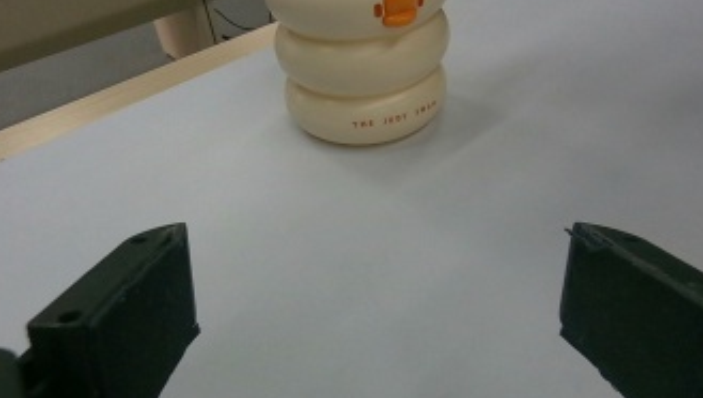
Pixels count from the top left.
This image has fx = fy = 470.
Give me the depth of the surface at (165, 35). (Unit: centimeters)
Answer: 197.0 cm
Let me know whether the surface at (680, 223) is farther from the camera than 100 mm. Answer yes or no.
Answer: Yes
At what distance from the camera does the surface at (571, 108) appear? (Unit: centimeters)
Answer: 30.7 cm
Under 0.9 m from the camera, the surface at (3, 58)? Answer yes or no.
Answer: No
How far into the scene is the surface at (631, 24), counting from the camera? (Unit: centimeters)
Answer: 39.6 cm
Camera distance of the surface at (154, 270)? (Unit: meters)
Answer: 0.079 m
